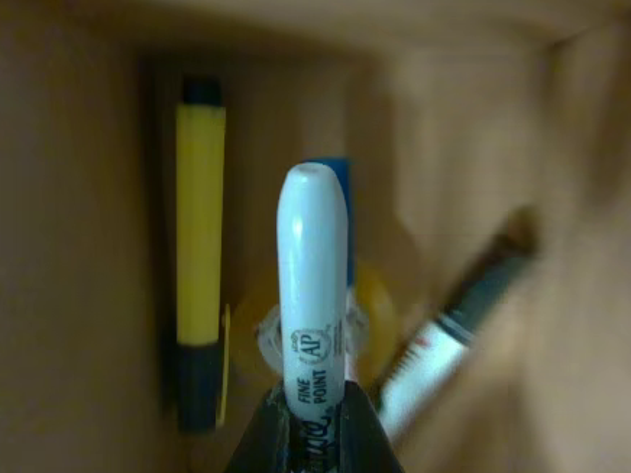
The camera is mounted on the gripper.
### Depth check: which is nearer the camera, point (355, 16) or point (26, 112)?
Point (26, 112).

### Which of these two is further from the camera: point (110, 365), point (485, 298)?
Point (485, 298).

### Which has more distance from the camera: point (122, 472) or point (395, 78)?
Point (395, 78).

